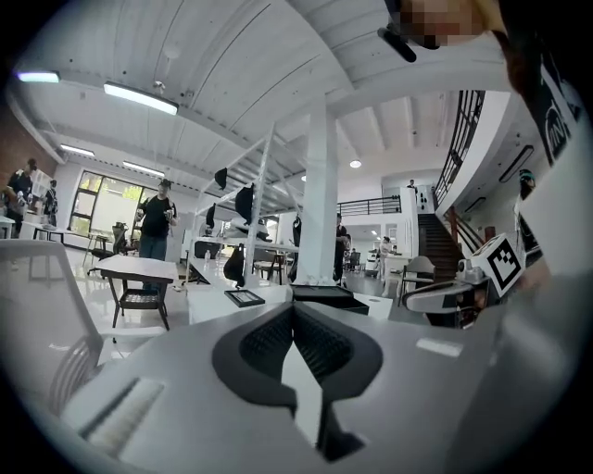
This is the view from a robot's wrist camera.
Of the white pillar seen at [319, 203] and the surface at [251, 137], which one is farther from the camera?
The surface at [251, 137].

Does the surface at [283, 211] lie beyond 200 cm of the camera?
No.

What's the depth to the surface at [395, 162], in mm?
4840 mm.

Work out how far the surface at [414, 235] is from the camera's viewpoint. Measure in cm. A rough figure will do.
204 cm.

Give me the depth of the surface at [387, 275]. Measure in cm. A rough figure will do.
231 cm.

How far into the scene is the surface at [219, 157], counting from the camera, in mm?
2902 mm.

